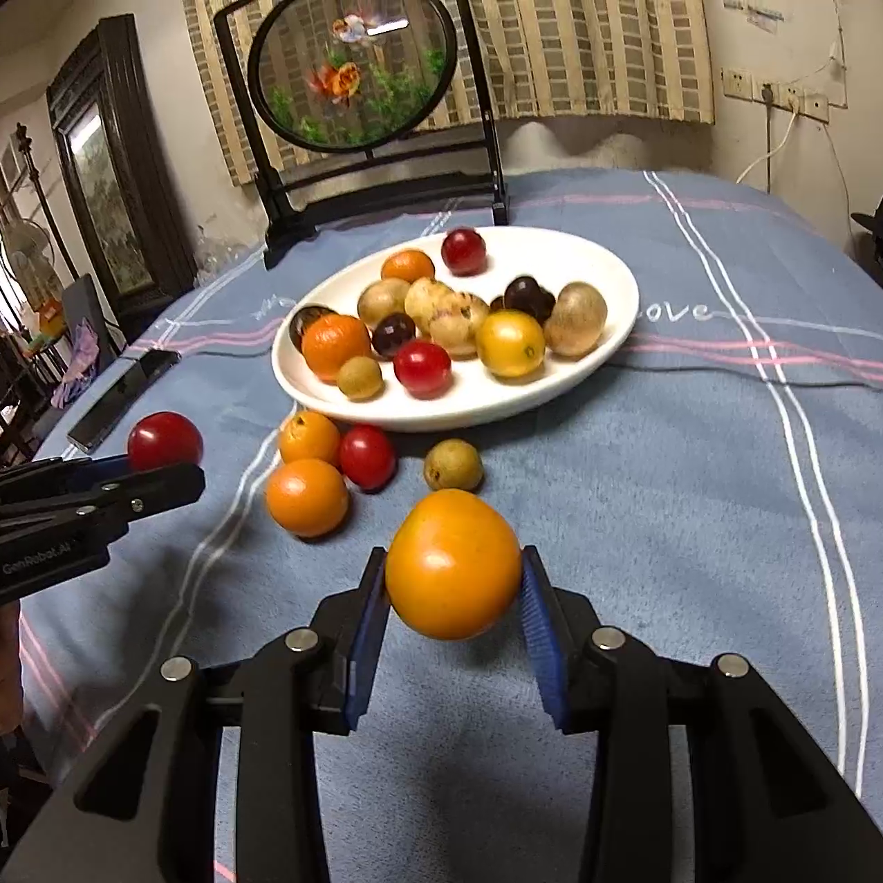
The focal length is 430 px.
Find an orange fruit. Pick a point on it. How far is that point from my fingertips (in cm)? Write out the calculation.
Where the fingertips would meet: at (458, 568), depth ≈ 12.9 cm
Orange fruit: at (454, 556), depth ≈ 9.9 cm
Forward = object depth − fingertip depth = 9.9 − 12.9 = -3.0 cm
Right of the fingertips ≈ -0.1 cm
Down from the fingertips ≈ -1.2 cm
Total distance = √(forward² + right² + down²) = √((-3.0)² + (-0.1)² + (-1.2)²) = 3.2 cm
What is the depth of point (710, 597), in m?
0.138
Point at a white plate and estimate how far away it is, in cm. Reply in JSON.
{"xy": [554, 257], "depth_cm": 32.1}
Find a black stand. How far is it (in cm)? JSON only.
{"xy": [289, 226], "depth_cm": 56.5}
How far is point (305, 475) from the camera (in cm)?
18.4
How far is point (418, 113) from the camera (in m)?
0.427
